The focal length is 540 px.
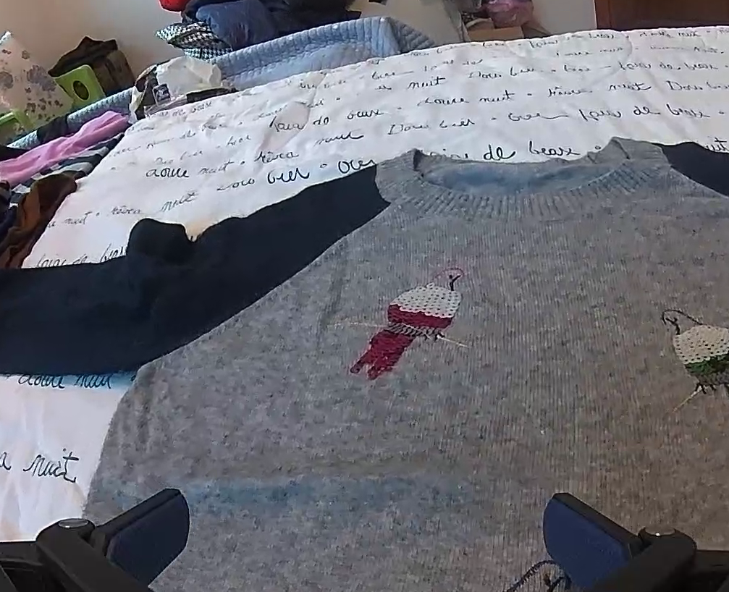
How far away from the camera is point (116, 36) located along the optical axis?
7.795ft

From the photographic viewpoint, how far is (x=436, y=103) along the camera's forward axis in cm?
50.1

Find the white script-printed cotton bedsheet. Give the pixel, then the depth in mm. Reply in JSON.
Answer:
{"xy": [519, 101], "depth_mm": 470}

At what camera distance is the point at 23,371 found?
1.074ft

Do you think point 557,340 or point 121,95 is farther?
point 121,95

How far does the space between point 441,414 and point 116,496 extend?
0.500 ft

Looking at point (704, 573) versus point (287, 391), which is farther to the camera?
point (287, 391)

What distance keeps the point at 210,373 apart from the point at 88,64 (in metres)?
2.599

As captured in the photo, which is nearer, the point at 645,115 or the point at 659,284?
the point at 659,284

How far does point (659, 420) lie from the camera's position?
18.5 centimetres

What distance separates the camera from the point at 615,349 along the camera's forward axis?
0.219 m

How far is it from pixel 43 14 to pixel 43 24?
6.8 cm

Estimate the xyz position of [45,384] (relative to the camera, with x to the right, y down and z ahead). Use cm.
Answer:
(-21.2, 5.2, 31.3)

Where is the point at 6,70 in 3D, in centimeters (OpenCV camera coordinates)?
(-148.6, -101.2, 178.6)

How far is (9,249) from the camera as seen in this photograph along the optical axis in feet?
1.562

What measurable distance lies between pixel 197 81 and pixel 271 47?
16.0cm

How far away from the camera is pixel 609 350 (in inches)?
8.65

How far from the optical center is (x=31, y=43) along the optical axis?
218.1 centimetres
